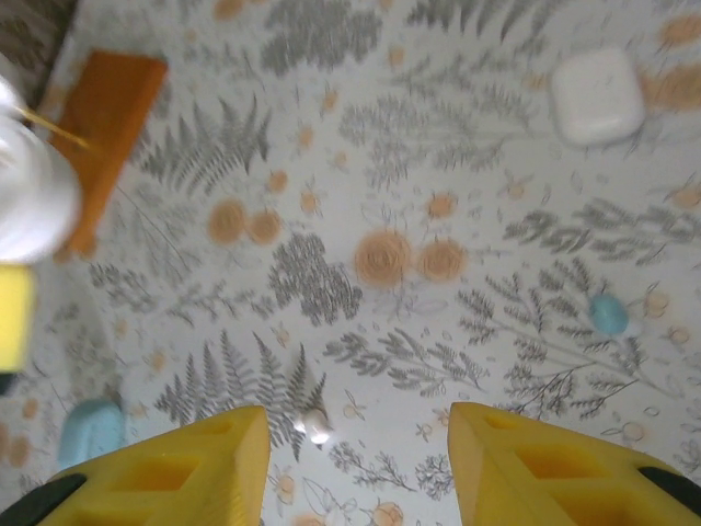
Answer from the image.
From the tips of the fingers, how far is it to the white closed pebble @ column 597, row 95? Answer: ~24.5 cm
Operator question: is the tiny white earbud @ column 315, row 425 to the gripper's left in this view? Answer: Yes
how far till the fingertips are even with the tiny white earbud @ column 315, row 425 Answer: ~13.6 cm
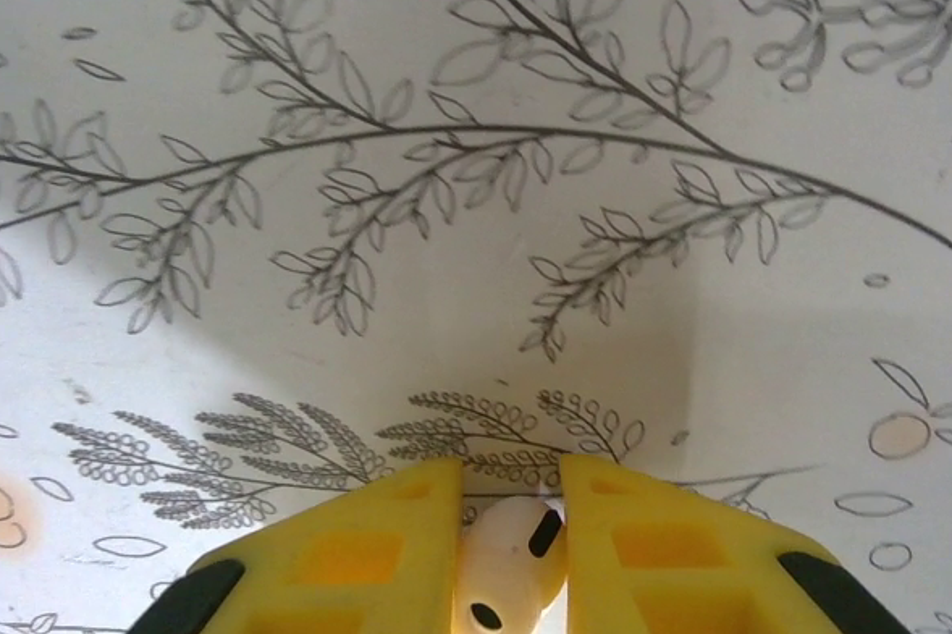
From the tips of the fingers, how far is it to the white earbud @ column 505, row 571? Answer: ~1.2 cm
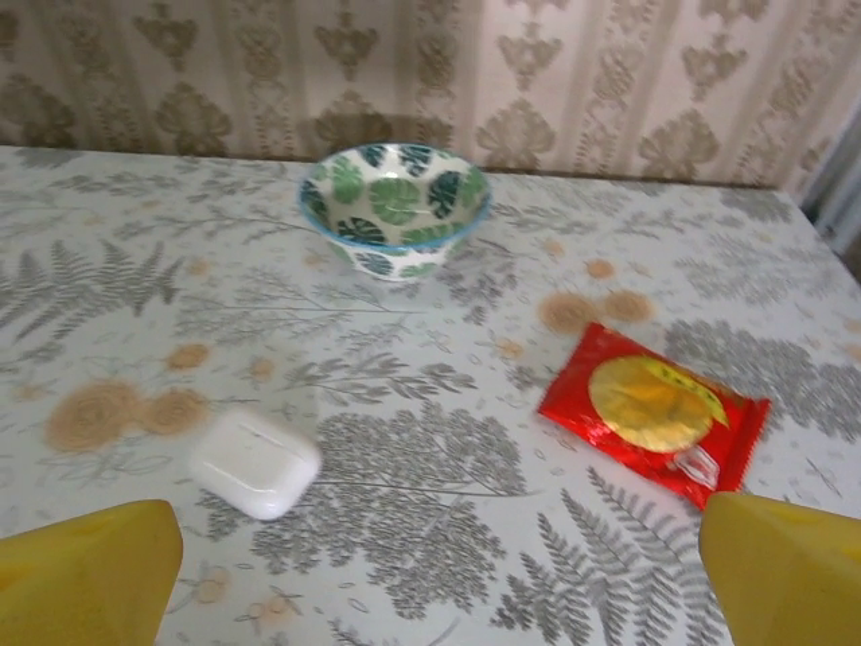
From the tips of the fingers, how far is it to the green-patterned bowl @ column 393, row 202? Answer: ~32.1 cm
